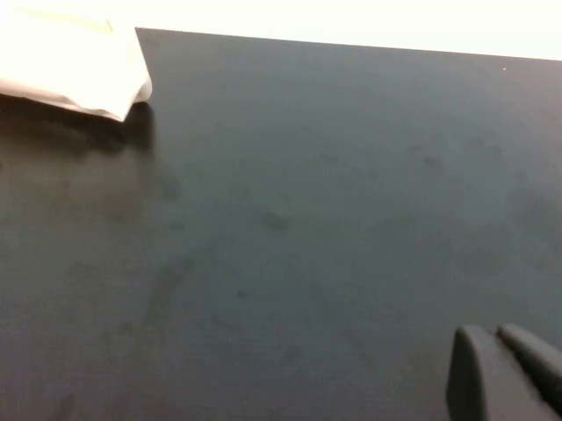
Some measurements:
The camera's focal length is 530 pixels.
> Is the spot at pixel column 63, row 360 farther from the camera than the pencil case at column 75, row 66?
No
